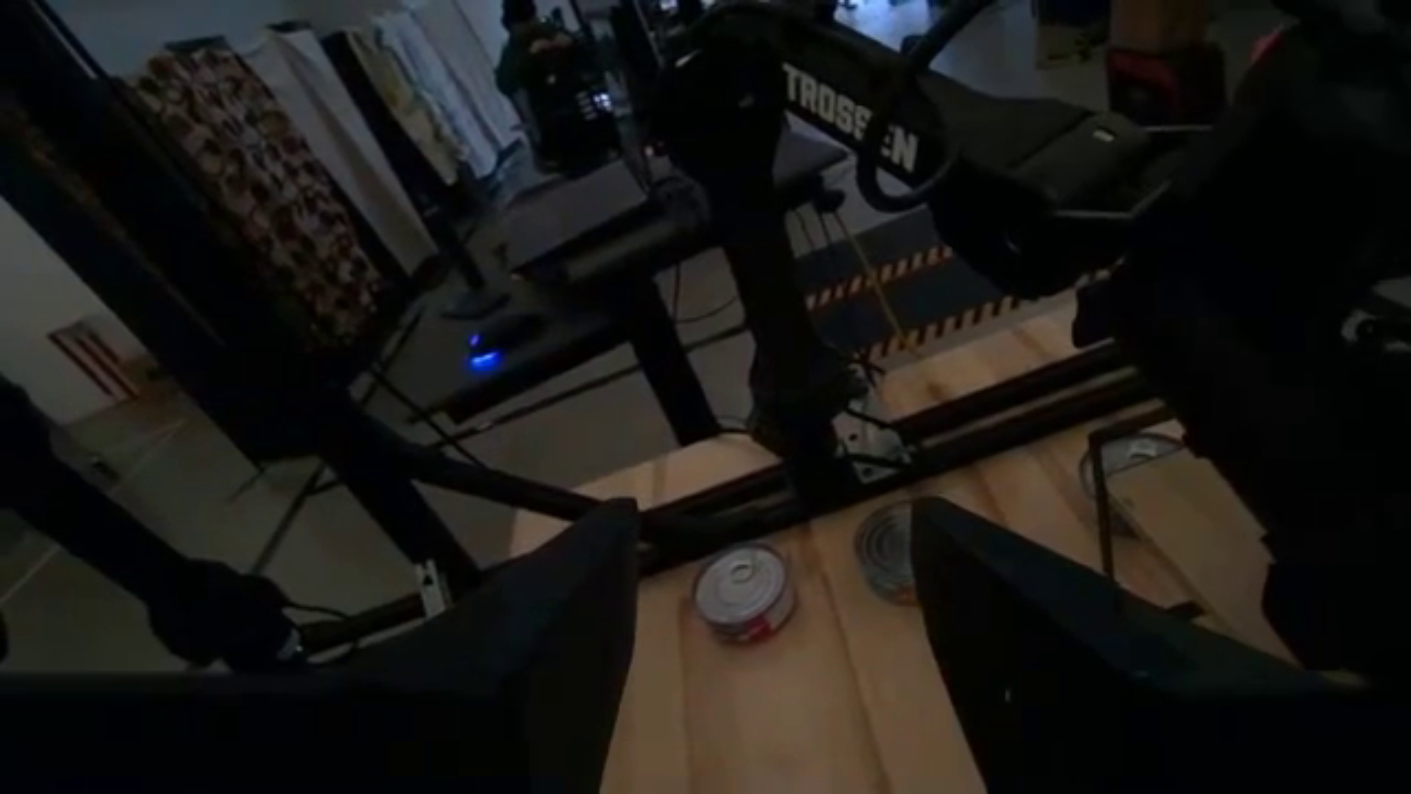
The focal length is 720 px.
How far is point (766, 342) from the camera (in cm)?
57.1
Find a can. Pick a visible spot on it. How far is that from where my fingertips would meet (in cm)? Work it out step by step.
Where the fingertips would meet: at (776, 523), depth ≈ 10.9 cm
Can: at (746, 598), depth ≈ 59.1 cm
Ahead = object depth − fingertip depth = 59.1 − 10.9 = 48.2 cm
Right of the fingertips ≈ 2.1 cm
Down from the fingertips ≈ 14.5 cm
Straight-line distance = √(ahead² + right² + down²) = √(48.2² + 2.1² + 14.5²) = 50.4 cm
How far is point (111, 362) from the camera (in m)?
4.348
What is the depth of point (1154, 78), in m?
2.352
